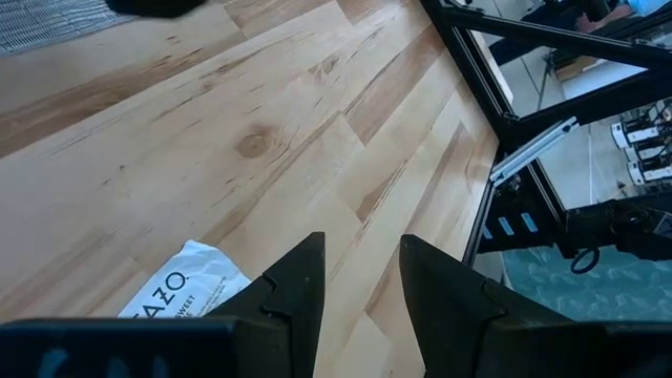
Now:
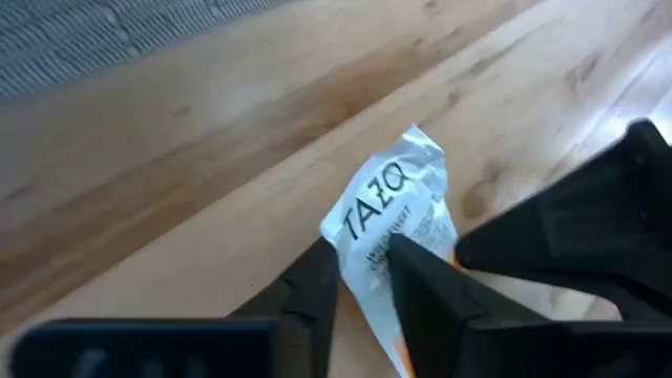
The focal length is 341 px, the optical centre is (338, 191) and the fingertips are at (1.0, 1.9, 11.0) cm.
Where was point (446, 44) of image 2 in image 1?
[191, 58]
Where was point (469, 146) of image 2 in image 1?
[232, 114]
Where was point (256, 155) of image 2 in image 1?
[54, 120]
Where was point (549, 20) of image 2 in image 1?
[279, 40]
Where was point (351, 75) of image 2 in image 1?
[113, 78]
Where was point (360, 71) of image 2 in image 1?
[122, 76]
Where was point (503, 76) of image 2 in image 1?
[248, 73]
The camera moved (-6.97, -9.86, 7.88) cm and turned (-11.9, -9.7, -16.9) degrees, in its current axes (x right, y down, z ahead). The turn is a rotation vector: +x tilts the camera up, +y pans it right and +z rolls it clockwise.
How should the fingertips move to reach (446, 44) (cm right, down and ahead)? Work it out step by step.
In image 1: (191, 58)
Lens distortion: small
Without the rotation = (191, 58) rotated by (11.9, 9.7, 16.9) degrees = (299, -55)
Shift in x = 299 - 446 = -147 px
Pixels from centre = 299 - 338 = -39 px
Depth = (focal length × move right - pixels from centre × move ahead) / shift = (341 × (-6.97) - (-39) × 7.88) / (-147) = (-2376.77 - (-307.32)) / (-147) = -2069.45 / (-147) = 14.1 cm
Right of the camera = (x - centre x) × depth / focal length = (446 - 338) × 14.1 / 341 = 4.5 cm
Down from the camera = (y - centre y) × depth / focal length = (44 - 191) × 14.1 / 341 = -6.1 cm
From the fingertips = (right, down, depth) - fingertips = (4.5, -6.1, 14.1) - (1.0, 1.9, 11.0) = (3.5, -8.0, 3.1) cm
If I closed now, would that point be between the fingertips? no
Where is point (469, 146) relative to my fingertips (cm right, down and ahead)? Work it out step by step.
In image 1: (232, 114)
Lens distortion: small
Without the rotation = (232, 114) rotated by (11.9, 9.7, 16.9) degrees = (325, 18)
Shift in x = 325 - 469 = -144 px
Pixels from centre = 325 - 338 = -13 px
Depth = (focal length × move right - pixels from centre × move ahead) / shift = (341 × (-6.97) - (-13) × 7.88) / (-144) = (-2376.77 - (-102.44)) / (-144) = -2274.33 / (-144) = 15.8 cm
Right of the camera = (x - centre x) × depth / focal length = (469 - 338) × 15.8 / 341 = 6.1 cm
Down from the camera = (y - centre y) × depth / focal length = (146 - 191) × 15.8 / 341 = -2.1 cm
From the fingertips = (right, down, depth) - fingertips = (6.1, -2.1, 15.8) - (1.0, 1.9, 11.0) = (5.1, -4.0, 4.8) cm
If I closed now, would that point be between the fingertips? no
